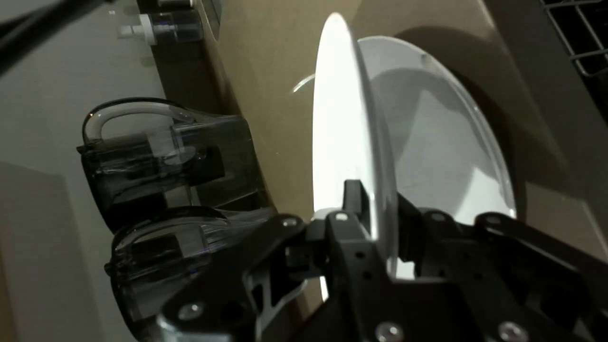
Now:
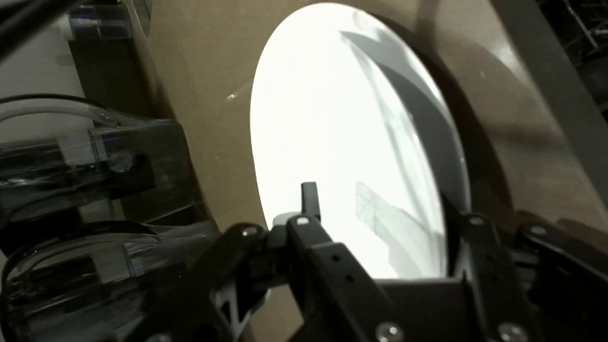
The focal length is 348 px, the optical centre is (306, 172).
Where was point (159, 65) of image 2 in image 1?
[227, 66]
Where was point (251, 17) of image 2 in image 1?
[308, 35]
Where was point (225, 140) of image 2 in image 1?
[285, 139]
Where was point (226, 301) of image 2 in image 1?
on the gripper
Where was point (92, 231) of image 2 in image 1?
[176, 214]
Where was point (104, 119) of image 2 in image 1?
[182, 117]
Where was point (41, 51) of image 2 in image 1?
[129, 54]
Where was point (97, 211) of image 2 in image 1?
[178, 196]
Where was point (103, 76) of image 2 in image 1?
[179, 74]
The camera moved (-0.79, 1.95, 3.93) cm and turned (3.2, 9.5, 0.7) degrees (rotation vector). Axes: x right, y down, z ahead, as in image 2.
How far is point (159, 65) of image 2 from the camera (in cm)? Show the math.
Match in image 1: (227, 66)
Lens distortion: small
Corrected for the turn = (227, 66) rotated by (-3.2, -9.5, -0.7) degrees = (164, 83)
Shift in y = 83 - 65 = 18 px
Pixels from centre = 83 - 172 = -89 px
Depth = (focal length * move down - pixels from centre * move ahead) / shift = (348 * 1.95 - (-89) * 3.93) / 18 = (678.6 - (-349.77)) / 18 = 1028.37 / 18 = 57.1 cm
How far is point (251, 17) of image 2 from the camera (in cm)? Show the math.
Match in image 1: (308, 35)
Lens distortion: small
Corrected for the turn = (308, 35) rotated by (-3.2, -9.5, -0.7) degrees = (249, 56)
Shift in y = 56 - 17 = 39 px
Pixels from centre = 56 - 172 = -116 px
Depth = (focal length * move down - pixels from centre * move ahead) / shift = (348 * 1.95 - (-116) * 3.93) / 39 = (678.6 - (-455.88)) / 39 = 1134.48 / 39 = 29.1 cm
